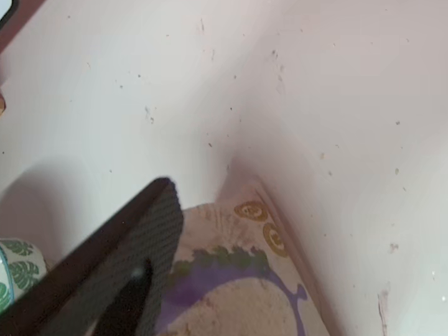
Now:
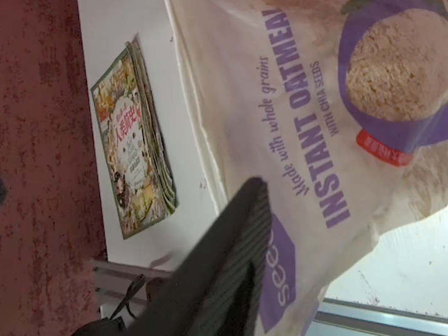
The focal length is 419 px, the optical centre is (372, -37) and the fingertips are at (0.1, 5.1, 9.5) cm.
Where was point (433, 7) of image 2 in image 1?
[249, 271]
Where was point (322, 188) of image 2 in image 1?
out of view
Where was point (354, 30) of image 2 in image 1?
out of view
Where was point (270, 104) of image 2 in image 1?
out of view
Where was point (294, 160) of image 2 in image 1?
out of view
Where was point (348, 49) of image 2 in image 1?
out of view
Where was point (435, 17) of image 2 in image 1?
[252, 283]
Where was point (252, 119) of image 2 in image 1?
out of view
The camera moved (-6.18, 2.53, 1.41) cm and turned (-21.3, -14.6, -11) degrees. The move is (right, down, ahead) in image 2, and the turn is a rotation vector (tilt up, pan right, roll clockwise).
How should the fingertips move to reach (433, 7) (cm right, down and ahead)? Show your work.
In image 1: (249, 271)
Lens distortion: small
With the camera's turn undone = (249, 271) rotated by (21.3, 14.6, 11) degrees = (338, 54)
Shift in x = 338 - 433 = -95 px
Pixels from centre = 338 - 372 = -34 px
Depth = (focal length × move right - pixels from centre × move ahead) / shift = (419 × (-6.18) - (-34) × 1.41) / (-95) = (-2589.42 - (-47.94)) / (-95) = -2541.48 / (-95) = 26.8 cm
Right of the camera = (x - centre x) × depth / focal length = (433 - 372) × 26.8 / 419 = 3.9 cm
Down from the camera = (y - centre y) × depth / focal length = (7 - (-37)) × 26.8 / 419 = 2.8 cm
Offset = (right, down, depth) - fingertips = (3.9, 2.8, 26.8) - (0.1, 5.1, 9.5) = (3.8, -2.3, 17.3) cm
Between the fingers? no
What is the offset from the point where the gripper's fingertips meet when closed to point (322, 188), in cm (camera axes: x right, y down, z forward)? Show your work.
In image 1: out of view, so can't triangulate
Depth ≈ 18.3 cm
Right of the camera ≈ -2.2 cm
Down from the camera ≈ 9.2 cm
Offset = (right, down, depth) - fingertips = (-2.2, 9.2, 18.3) - (0.1, 5.1, 9.5) = (-2.3, 4.1, 8.8) cm
Between the fingers? no
